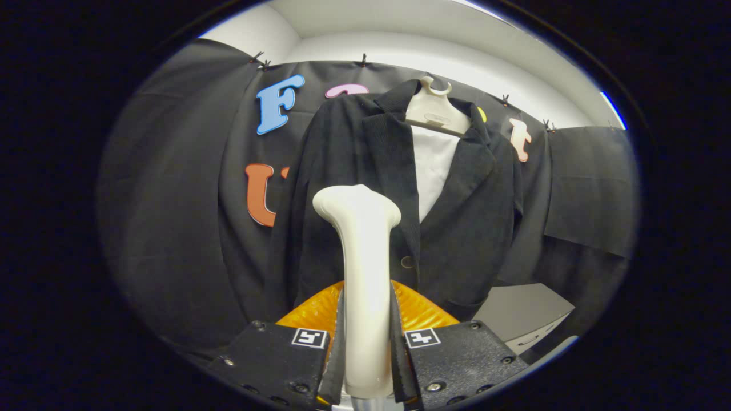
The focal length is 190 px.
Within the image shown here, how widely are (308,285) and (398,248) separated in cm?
14.9

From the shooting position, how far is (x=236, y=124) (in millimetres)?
622

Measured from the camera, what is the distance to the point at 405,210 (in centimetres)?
23.7

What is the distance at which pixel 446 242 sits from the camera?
25.6 cm

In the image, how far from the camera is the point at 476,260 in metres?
0.264

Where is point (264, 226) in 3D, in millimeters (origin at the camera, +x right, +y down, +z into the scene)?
(-446, 64, 704)

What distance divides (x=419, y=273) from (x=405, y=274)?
0.066 feet

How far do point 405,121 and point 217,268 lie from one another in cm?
102.4

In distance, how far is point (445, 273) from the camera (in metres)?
0.262

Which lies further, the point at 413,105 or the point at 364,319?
the point at 413,105

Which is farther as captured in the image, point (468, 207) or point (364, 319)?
point (468, 207)

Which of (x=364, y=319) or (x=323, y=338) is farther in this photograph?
(x=364, y=319)

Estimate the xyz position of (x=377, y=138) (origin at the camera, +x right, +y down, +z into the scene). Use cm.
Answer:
(1.0, -11.3, 22.9)

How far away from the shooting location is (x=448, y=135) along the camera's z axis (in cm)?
25.8

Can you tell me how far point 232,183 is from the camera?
0.660 m

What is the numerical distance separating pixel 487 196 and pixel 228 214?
924 mm

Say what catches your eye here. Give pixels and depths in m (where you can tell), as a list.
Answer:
- jacket [353, 171]: 0.247 m
- pale hanger [434, 111]
- white shirt [433, 163]: 0.257 m
- steamer [364, 274]: 0.116 m

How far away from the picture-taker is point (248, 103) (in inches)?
24.09
